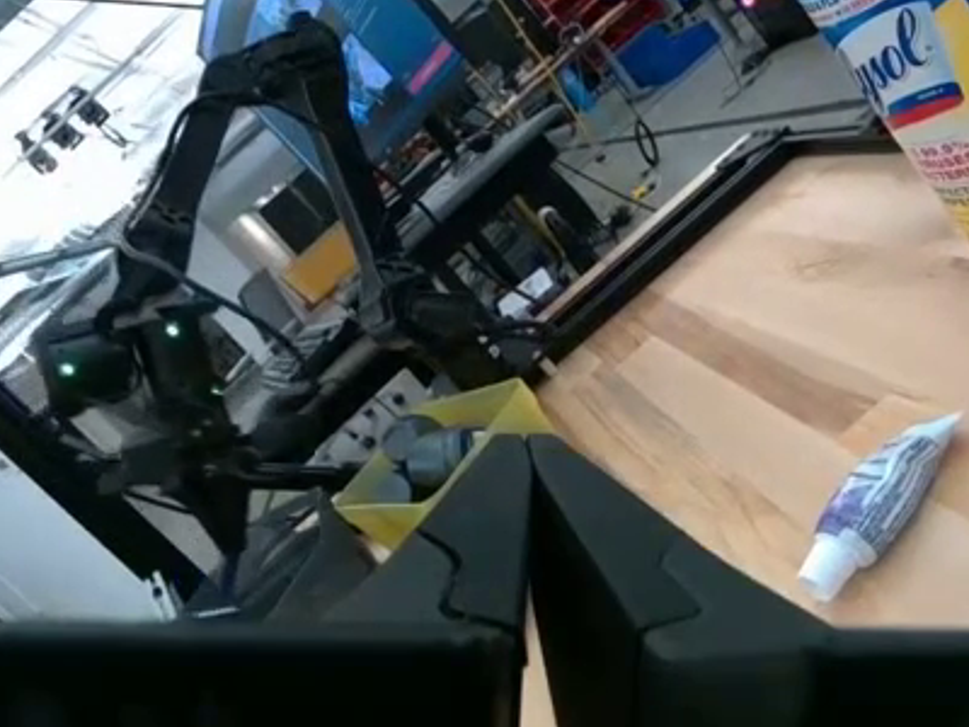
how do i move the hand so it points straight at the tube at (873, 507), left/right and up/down 6.4 in right, 4.9 in down
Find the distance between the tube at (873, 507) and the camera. 12.6 in
